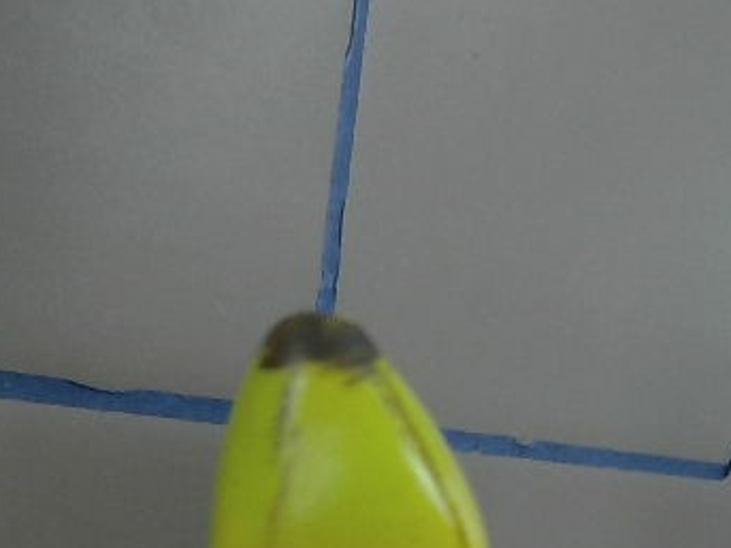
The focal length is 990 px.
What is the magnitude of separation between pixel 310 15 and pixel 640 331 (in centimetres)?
26.5

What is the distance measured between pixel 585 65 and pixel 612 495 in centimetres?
23.0

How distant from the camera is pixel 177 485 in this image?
1.273 feet

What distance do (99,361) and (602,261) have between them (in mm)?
293

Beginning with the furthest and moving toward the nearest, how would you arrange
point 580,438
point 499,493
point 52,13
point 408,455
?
point 580,438 → point 499,493 → point 52,13 → point 408,455

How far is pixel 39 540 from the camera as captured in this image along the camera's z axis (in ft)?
1.157

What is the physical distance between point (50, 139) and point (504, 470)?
0.275m

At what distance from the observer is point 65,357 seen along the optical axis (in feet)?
1.177

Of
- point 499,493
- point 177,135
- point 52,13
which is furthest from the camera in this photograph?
point 499,493

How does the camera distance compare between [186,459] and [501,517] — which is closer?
[186,459]

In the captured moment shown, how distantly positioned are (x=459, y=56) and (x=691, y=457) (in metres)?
0.274

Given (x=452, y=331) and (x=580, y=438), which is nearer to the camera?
(x=452, y=331)

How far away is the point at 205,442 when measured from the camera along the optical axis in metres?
0.396

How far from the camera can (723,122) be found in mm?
622

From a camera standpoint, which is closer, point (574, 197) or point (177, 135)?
point (177, 135)

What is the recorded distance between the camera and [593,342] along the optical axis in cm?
54.3

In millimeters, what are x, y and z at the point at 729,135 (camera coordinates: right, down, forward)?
(220, -85, 624)

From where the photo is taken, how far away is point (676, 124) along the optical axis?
0.592m

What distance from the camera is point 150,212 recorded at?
381 mm

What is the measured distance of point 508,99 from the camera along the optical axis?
19.95 inches

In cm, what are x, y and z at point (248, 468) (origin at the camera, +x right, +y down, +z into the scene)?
(-1.5, 2.4, 12.4)

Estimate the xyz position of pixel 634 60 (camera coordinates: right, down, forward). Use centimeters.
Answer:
(15.0, -12.0, 56.9)

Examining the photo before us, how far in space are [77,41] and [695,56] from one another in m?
0.390
